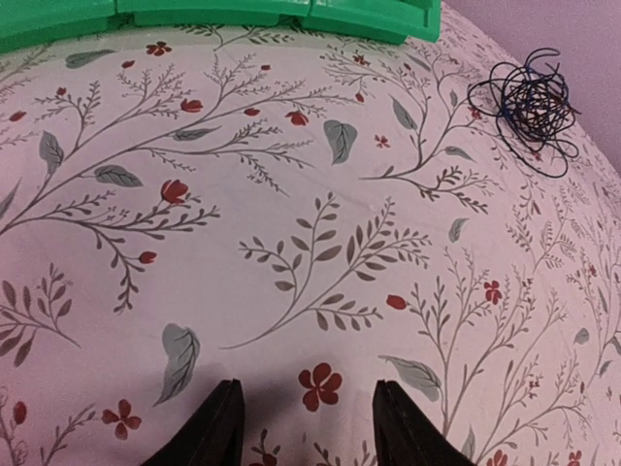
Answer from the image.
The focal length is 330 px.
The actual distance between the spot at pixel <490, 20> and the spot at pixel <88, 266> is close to 64 cm.
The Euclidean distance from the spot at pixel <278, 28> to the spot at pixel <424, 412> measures 25 cm.
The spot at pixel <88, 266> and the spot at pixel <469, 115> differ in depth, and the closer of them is the spot at pixel <88, 266>.
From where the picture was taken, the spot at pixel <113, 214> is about 11 cm away.
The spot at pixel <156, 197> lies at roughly 12 cm from the camera.
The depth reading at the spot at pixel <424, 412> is 11 cm.
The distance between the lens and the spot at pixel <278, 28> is 22 cm.
